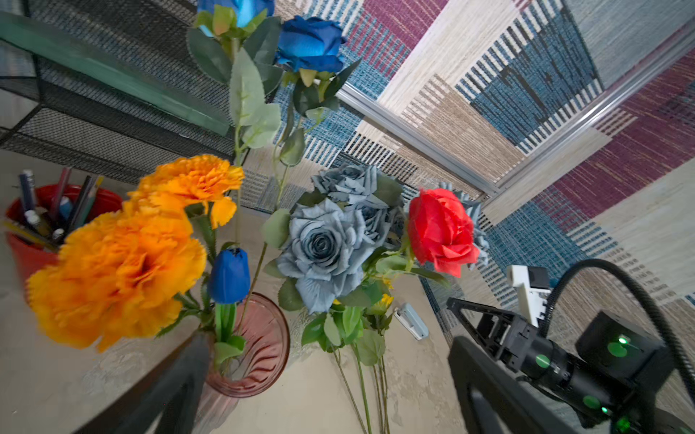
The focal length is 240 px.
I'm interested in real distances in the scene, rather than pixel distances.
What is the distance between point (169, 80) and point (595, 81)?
98.1 centimetres

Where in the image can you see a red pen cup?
[33, 232]

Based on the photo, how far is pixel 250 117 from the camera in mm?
208

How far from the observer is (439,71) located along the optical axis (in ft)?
1.724

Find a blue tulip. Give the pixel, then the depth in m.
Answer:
(229, 276), 0.186 m

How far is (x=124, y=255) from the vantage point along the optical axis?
127 mm

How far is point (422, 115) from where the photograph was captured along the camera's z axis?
1.966ft

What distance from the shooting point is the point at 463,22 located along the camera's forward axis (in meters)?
0.465

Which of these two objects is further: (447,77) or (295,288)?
(447,77)

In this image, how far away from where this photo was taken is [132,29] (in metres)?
0.374

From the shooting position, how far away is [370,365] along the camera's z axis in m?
0.560

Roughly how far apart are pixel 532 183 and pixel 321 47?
83.3 cm

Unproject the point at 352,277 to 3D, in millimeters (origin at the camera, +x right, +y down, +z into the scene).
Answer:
(14, 57, 224)

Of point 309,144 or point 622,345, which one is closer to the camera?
point 622,345

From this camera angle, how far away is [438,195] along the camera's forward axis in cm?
23.5

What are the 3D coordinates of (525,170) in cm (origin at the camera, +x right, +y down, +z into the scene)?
(60.4, -12.1, 77.4)

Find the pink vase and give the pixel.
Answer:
(255,349)

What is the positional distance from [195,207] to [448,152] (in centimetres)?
69.7

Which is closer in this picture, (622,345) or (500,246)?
(622,345)

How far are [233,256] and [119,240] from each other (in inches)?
2.82
